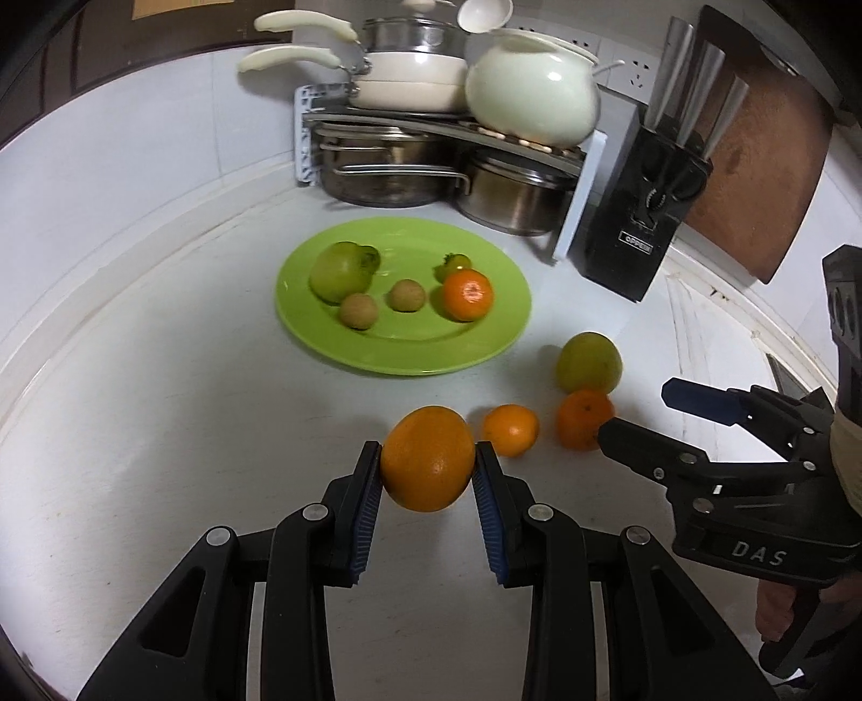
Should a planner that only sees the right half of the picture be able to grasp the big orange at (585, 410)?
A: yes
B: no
A
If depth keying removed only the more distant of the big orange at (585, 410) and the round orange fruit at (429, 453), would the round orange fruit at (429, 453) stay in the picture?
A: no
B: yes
B
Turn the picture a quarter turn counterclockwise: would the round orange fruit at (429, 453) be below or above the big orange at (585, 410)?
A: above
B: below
B
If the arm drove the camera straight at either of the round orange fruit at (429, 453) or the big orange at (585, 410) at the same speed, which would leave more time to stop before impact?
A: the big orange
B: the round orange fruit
A
